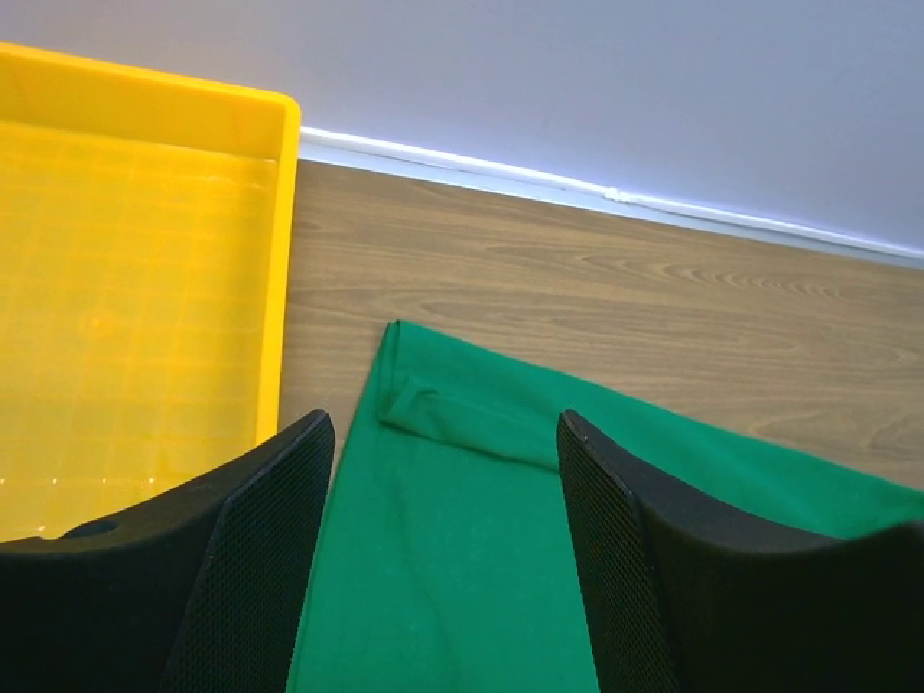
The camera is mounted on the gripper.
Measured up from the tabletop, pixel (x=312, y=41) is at 7.9 centimeters.
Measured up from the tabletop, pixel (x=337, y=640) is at 0.0 centimeters.
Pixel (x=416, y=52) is 9.2 centimeters above the tabletop.
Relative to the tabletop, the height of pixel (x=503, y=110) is 5.7 centimeters.
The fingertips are 24.6 centimeters off the tabletop.
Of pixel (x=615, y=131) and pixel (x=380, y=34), pixel (x=615, y=131) is lower.
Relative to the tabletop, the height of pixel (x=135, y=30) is 5.3 centimeters.
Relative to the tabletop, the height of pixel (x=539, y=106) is 6.9 centimeters.
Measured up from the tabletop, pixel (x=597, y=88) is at 10.0 centimeters.
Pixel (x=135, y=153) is 0.0 centimeters above the tabletop.
